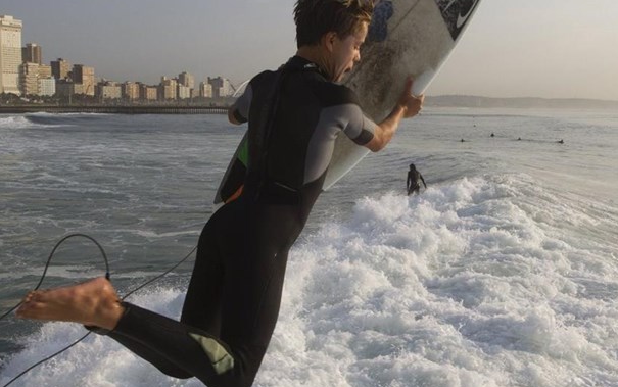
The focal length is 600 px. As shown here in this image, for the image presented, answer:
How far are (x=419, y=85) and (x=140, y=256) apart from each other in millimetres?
9369

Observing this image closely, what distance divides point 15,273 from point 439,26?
9.85 m

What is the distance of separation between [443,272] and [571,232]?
207 inches

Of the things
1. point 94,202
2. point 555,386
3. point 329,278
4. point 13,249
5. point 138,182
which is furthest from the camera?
point 138,182

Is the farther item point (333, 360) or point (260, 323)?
point (333, 360)

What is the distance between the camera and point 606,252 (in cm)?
1286

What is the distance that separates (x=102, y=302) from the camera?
2.17 m

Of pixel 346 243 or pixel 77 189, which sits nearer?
pixel 346 243

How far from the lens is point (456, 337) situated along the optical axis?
7.91m

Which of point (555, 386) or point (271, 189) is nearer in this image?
point (271, 189)

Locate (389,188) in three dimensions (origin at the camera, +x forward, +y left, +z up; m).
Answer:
(21.87, -2.95, 0.20)

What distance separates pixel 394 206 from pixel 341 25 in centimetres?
1498

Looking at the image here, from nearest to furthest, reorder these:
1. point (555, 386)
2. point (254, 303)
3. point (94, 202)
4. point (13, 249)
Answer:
1. point (254, 303)
2. point (555, 386)
3. point (13, 249)
4. point (94, 202)

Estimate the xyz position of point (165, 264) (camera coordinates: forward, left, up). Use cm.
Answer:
(1205, 289, -143)

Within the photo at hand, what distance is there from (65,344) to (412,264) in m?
6.06

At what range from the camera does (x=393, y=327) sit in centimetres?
830

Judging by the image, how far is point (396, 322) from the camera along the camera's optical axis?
840 cm

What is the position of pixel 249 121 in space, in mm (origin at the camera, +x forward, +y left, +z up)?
(2895, 290, 356)

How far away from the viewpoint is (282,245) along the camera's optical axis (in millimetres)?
2691

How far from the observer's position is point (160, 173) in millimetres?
26695

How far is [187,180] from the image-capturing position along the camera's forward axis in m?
24.6

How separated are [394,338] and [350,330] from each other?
0.63 metres

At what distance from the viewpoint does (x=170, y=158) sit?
3347 cm
